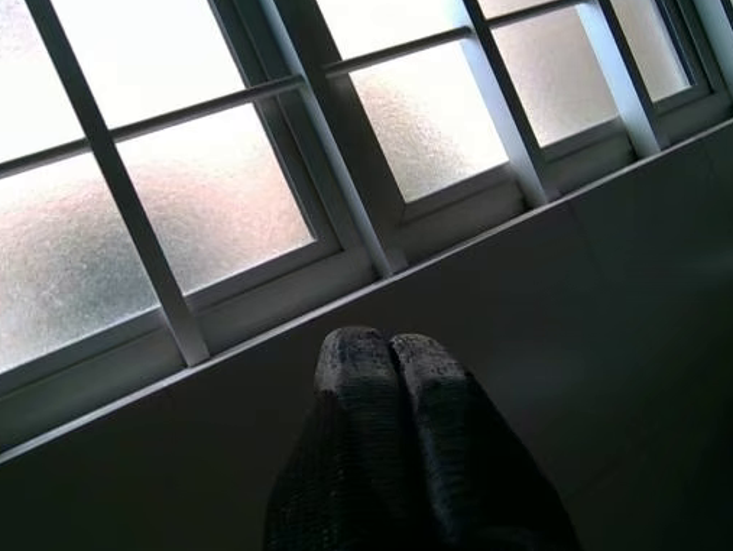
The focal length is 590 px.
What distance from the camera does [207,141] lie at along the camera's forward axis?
0.52m

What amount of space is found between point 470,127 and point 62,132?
387 millimetres

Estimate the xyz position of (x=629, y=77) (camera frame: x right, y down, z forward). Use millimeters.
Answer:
(290, -219, 661)

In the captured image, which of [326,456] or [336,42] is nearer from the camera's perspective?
[326,456]

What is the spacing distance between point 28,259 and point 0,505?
7.75 inches

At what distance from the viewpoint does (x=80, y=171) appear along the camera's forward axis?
47.6 centimetres

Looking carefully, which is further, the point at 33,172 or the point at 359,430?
the point at 33,172

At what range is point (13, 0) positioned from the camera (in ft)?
1.54

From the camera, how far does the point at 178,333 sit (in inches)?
17.67

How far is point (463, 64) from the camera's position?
623mm

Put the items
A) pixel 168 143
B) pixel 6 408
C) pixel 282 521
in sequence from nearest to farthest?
pixel 282 521
pixel 6 408
pixel 168 143

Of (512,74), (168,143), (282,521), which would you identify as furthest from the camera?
(512,74)

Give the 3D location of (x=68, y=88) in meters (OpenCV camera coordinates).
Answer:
(-0.228, -0.143, 0.446)

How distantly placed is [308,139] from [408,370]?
0.48m

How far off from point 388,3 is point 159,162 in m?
0.28

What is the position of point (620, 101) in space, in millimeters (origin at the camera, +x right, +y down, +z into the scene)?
(289, -197, 680)

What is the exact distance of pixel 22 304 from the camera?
1.487ft

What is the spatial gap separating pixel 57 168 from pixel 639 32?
0.69m

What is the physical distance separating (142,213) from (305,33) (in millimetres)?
223

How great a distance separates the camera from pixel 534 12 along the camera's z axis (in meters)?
0.64

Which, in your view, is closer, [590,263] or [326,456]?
[326,456]

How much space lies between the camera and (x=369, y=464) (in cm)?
6.4

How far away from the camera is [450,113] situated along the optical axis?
0.61 metres
